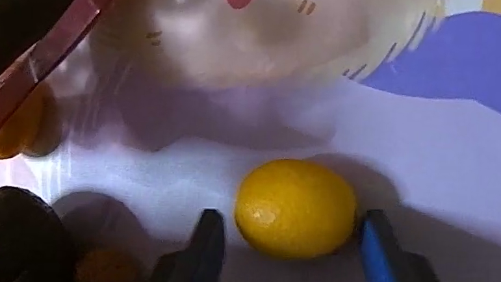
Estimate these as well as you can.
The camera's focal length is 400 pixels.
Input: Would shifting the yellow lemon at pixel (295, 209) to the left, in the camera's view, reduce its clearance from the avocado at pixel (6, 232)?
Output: yes
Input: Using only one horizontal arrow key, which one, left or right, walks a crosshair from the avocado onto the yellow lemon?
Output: right
